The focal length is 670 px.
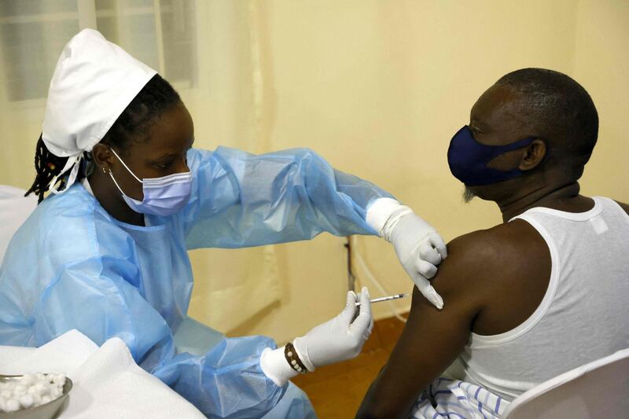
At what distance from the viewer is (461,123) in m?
2.73

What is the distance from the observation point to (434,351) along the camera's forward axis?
4.02 feet

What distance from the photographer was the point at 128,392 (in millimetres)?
1047

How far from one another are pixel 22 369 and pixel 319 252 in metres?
1.56

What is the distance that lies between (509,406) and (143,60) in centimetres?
149

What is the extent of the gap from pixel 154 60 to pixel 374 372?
56.1 inches

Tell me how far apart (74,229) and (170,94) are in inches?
13.6

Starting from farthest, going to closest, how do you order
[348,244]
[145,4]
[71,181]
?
[348,244]
[145,4]
[71,181]

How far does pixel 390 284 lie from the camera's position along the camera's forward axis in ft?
9.16

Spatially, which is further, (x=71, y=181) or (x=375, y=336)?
(x=375, y=336)

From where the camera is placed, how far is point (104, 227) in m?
1.41

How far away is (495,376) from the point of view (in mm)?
1234

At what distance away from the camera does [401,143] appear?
103 inches

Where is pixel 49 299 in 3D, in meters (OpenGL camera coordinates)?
(-0.50, -0.17, -1.27)

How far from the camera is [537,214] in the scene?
1.19m

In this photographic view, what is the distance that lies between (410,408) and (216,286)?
1159 millimetres

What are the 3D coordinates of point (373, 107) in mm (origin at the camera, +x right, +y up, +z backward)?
(220, 383, -2518)

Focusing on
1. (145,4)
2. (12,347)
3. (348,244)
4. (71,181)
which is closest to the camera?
(12,347)

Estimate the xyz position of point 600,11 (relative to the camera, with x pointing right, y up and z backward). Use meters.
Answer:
(1.20, 0.83, -2.83)

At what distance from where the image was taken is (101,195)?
1471mm

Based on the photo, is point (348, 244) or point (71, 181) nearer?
point (71, 181)

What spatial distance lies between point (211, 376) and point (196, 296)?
42.1 inches

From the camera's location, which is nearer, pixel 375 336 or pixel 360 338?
pixel 360 338
